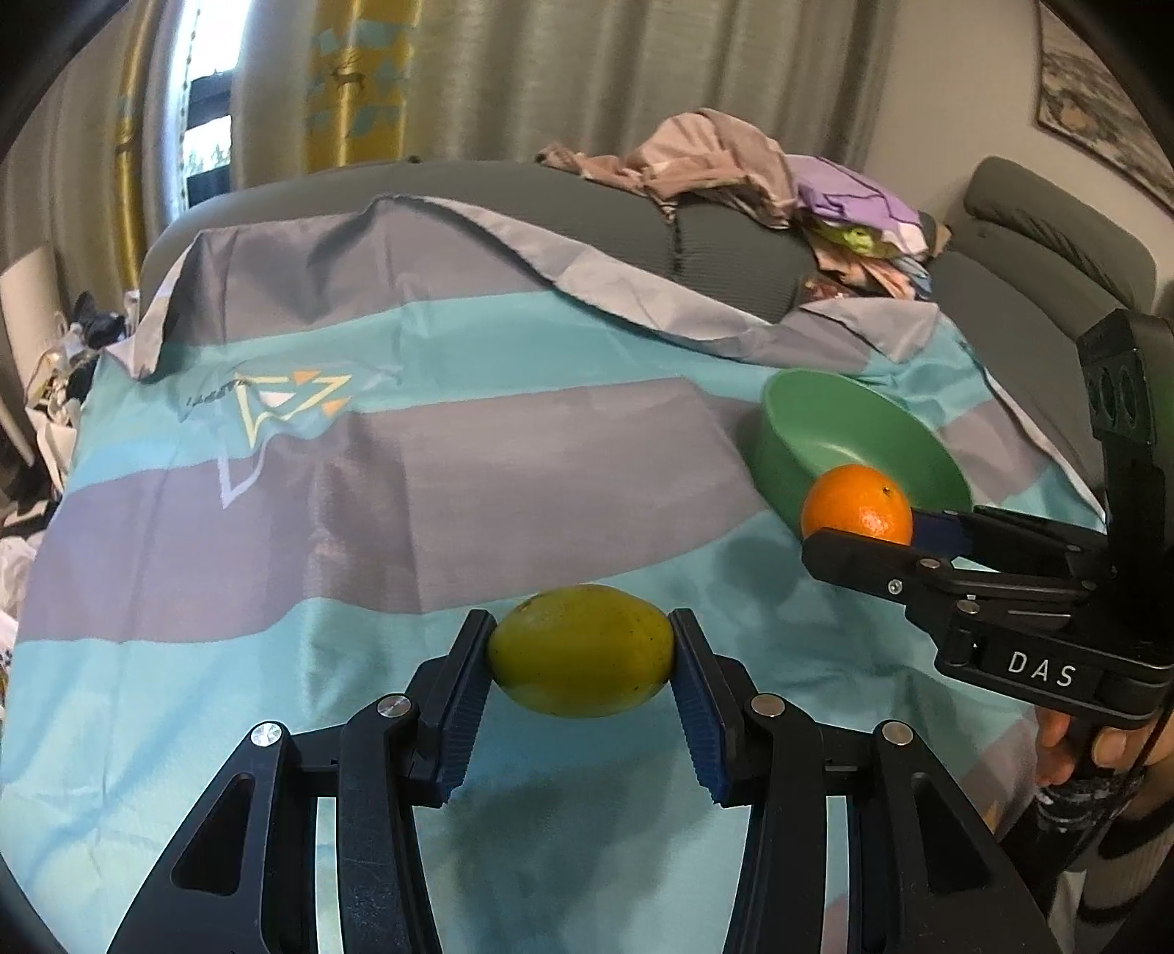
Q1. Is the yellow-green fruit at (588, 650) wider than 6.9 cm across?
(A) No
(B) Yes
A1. A

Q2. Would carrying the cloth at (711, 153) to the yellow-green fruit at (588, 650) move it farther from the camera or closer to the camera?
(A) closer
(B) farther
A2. A

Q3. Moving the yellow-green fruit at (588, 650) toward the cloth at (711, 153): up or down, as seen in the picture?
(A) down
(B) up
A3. B

